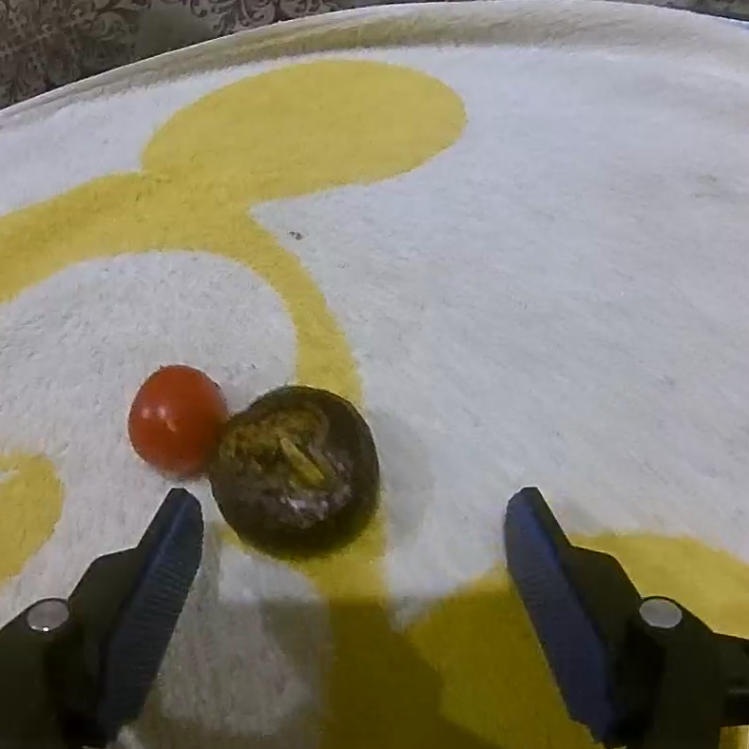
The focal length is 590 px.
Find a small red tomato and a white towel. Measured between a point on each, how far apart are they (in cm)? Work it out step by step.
Small red tomato: at (178, 417), depth ≈ 13.7 cm
White towel: at (594, 319), depth ≈ 14.9 cm
Offset across the image ≈ 11.1 cm
Depth offset = 14.9 - 13.7 = 1.2 cm
Total distance = sqrt(offset across the image^2 + depth offset^2) = sqrt(11.1^2 + 1.2^2) = 11.2 cm
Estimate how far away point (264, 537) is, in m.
0.121
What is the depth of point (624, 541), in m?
0.113
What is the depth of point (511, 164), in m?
0.199
